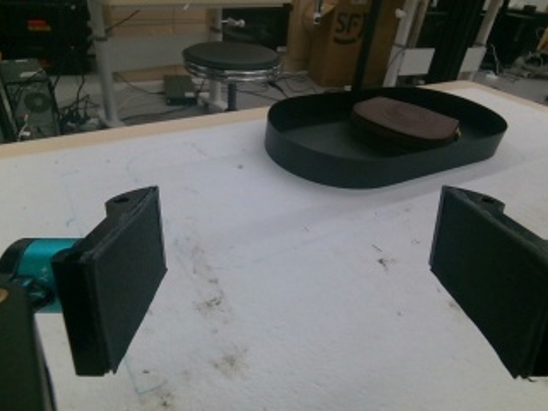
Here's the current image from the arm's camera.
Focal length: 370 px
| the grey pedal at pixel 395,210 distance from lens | Not found |
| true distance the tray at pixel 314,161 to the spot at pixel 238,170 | 0.069 meters |
